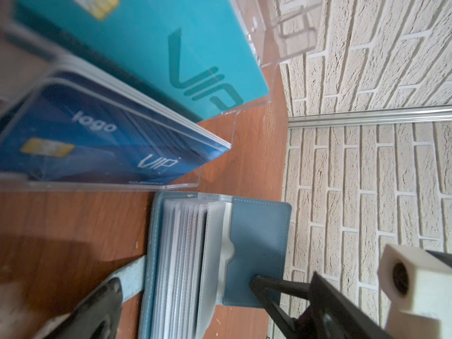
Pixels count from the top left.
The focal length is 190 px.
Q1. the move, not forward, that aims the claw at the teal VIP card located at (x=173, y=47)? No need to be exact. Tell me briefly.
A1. 1cm left and 9cm up, then it's aligned.

